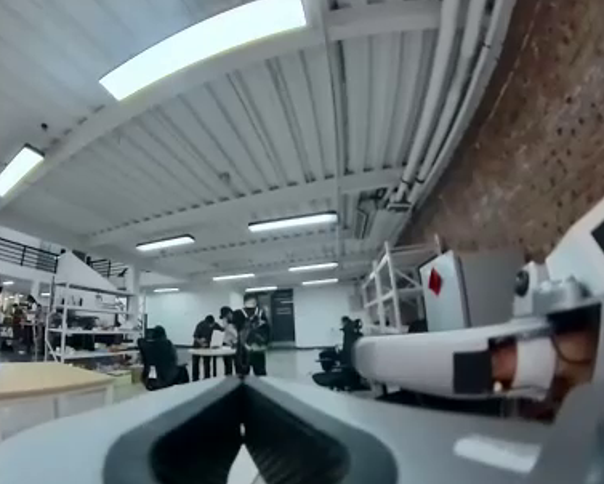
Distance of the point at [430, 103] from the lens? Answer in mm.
roughly 1464 mm
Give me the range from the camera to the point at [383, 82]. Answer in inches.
roughly 66.3 in
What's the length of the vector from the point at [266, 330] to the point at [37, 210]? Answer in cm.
roughly 363.7 cm
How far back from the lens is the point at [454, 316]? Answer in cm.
roughly 129.5 cm
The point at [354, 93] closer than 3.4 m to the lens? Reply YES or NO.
YES
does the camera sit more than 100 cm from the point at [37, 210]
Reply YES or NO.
YES
